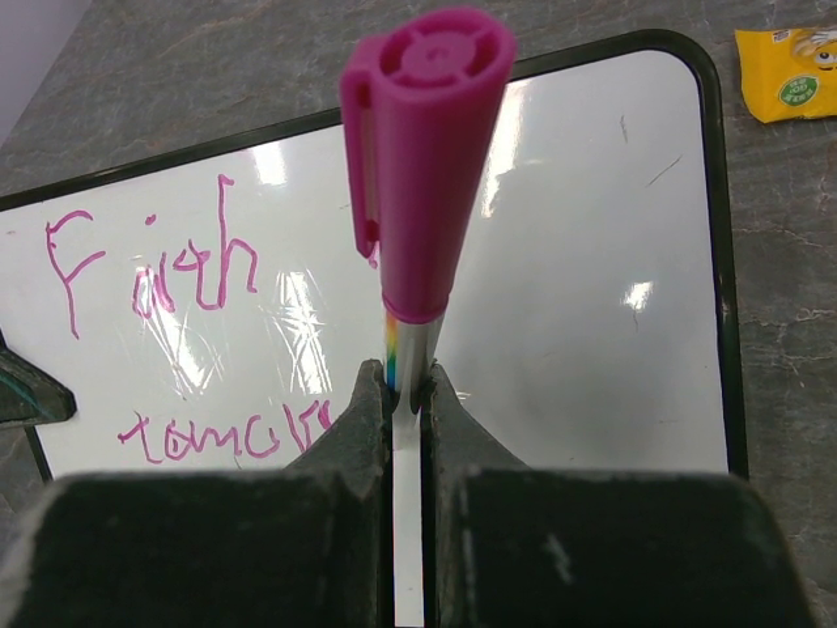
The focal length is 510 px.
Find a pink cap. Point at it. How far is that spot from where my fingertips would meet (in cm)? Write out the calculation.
Where the fingertips would meet: at (408, 377), depth ≈ 14.9 cm
Pink cap: at (423, 85), depth ≈ 4.2 cm
Ahead = object depth - fingertip depth = 4.2 - 14.9 = -10.7 cm
Right of the fingertips ≈ 0.3 cm
Down from the fingertips ≈ -3.7 cm
Distance = √(ahead² + right² + down²) = √((-10.7)² + 0.3² + (-3.7)²) = 11.3 cm
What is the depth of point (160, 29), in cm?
54.8
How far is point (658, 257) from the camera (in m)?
0.160
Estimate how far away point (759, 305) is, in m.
0.239
